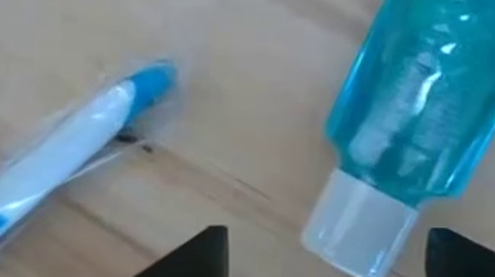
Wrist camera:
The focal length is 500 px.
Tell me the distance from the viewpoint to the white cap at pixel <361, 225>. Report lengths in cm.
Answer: It's about 11.3 cm away.
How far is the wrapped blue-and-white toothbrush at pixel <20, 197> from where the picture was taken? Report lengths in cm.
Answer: 13.5 cm or so.
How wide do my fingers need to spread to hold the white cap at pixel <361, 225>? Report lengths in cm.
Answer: Around 2.2 cm, I'd say.
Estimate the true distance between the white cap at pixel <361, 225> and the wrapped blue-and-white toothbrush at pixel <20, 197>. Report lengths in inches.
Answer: Close to 3.6 in.
